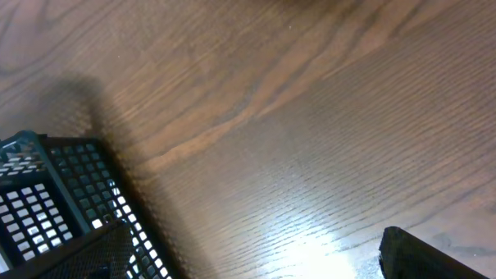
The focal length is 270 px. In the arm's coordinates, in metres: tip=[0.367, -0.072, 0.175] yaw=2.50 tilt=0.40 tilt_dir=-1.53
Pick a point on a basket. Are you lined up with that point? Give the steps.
Basket: at (64, 192)
Spot straight below the gripper: (301, 159)
Gap right in the picture ≈ -0.212 m
Gap up in the picture ≈ -0.029 m
Picture right, in the arm's axes = (cos(yaw), sin(yaw)) = (cos(2.50), sin(2.50)) = (-0.801, 0.598)
Picture up, in the arm's axes = (-sin(yaw), cos(yaw)) = (-0.598, -0.801)
Move = gap right × picture right + gap up × picture up = -0.212 × (-0.801, 0.598) + (-0.029) × (-0.598, -0.801) = (0.187, -0.104) m
New position = tip + move = (0.367, -0.072) + (0.187, -0.104) = (0.554, -0.176) m
Distance to move = √(0.187² + (-0.104)²) = 0.214 m
Lined up (within 0.02 m)? 0.214 ≥ 0.02, so no
